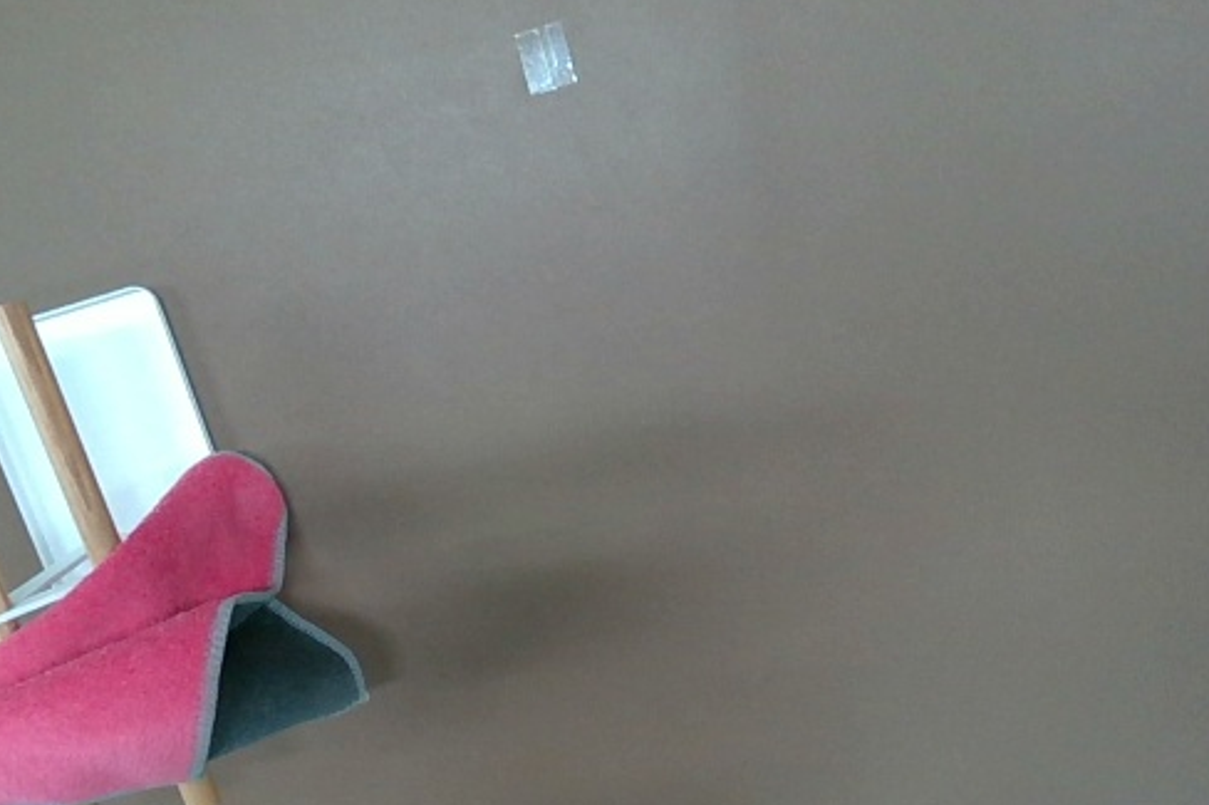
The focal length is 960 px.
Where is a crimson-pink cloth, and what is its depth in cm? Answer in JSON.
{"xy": [87, 709], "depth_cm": 37.3}
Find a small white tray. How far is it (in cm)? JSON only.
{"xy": [110, 345], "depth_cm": 49.0}
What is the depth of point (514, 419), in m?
0.51
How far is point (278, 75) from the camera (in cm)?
47.0
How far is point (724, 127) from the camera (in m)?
0.48
